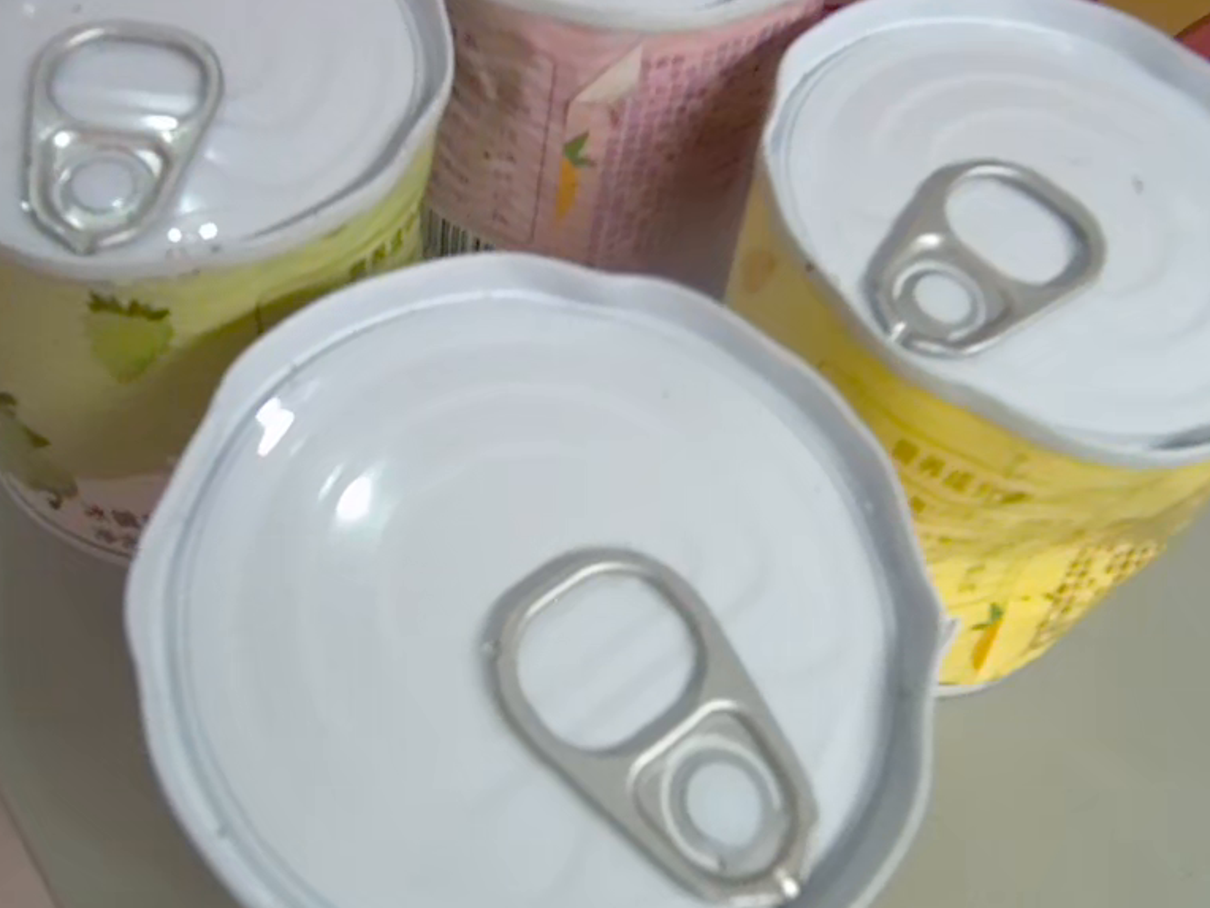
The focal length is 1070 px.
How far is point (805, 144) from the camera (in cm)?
13.4
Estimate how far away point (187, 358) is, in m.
0.127
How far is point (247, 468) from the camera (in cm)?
10.5
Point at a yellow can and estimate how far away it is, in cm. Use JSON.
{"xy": [133, 81], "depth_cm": 12.9}
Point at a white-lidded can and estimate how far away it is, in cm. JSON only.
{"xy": [534, 617], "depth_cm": 10.1}
